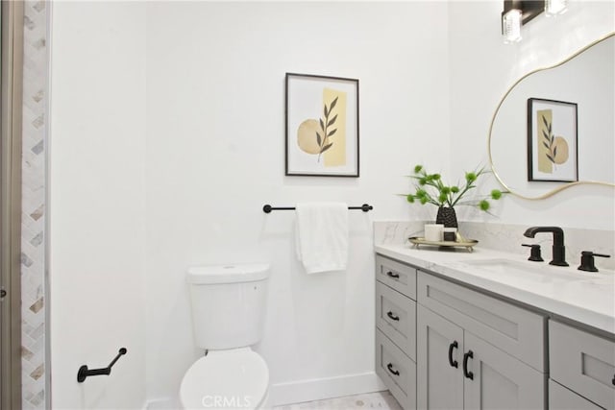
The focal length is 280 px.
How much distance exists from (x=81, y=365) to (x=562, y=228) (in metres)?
1.83

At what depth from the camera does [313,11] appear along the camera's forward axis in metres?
1.58

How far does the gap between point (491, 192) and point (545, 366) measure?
37.7 inches

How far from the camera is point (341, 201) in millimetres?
1596

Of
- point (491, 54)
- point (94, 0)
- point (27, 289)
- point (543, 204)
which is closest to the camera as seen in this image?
point (27, 289)

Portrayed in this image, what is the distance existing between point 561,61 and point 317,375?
1.89 meters

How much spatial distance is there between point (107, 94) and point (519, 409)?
5.47ft

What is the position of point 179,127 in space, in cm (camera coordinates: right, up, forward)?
(-66, 40, 143)

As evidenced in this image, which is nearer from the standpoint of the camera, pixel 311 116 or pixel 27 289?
pixel 27 289

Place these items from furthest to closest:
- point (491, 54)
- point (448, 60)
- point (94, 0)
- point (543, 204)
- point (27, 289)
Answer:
1. point (448, 60)
2. point (491, 54)
3. point (543, 204)
4. point (94, 0)
5. point (27, 289)

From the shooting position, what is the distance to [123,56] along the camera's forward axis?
1.17m

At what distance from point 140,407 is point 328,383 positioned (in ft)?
3.08

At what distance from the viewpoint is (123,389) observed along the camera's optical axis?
3.82ft

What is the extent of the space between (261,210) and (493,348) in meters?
1.12

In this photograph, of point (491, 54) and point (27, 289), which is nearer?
point (27, 289)

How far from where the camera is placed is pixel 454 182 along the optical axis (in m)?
1.74

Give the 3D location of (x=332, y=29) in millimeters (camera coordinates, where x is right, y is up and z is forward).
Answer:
(146, 1011, 1606)

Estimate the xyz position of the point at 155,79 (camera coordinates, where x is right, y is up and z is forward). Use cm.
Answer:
(-76, 63, 140)

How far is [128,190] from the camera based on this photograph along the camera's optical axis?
121 centimetres

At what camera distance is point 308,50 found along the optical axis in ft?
5.16

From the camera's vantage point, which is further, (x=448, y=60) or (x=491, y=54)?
(x=448, y=60)

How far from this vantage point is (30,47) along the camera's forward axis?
2.28 ft

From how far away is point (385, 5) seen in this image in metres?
1.67
